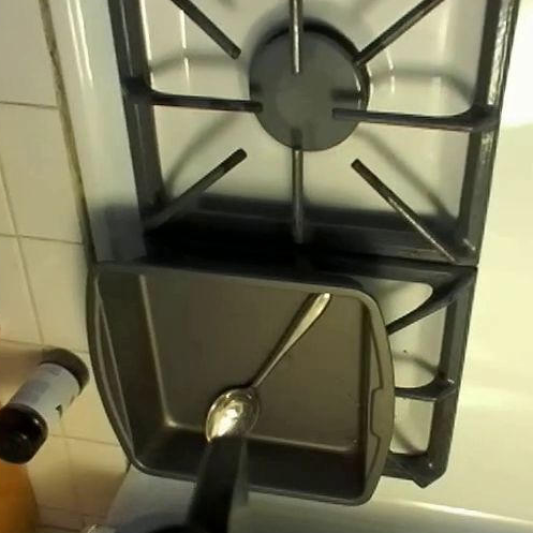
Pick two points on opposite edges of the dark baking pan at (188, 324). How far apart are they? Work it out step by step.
Actual span ≈ 24.0 cm
Opposite edges: (94, 368), (392, 395)
Span in the image = √((392 − 94)² + (395 − 368)²) = 299 px
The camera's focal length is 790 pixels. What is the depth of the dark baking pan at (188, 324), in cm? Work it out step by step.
Depth = focal length × actual span ÷ span in the image = 790 × 24.0 ÷ 299 = 63.4 cm
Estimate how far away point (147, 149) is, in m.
0.58
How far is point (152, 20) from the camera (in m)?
0.53
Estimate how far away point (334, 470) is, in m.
0.69
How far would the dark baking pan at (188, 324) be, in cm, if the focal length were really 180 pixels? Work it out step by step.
Depth = focal length × actual span ÷ span in the image = 180 × 24.0 ÷ 299 = 14.4 cm
